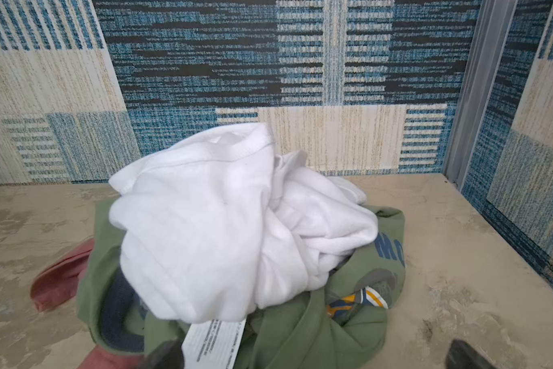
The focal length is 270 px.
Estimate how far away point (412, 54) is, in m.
0.432
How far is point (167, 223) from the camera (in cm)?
13.3
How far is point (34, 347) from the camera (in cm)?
22.9
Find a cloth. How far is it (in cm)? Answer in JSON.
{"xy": [239, 225], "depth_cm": 14.4}
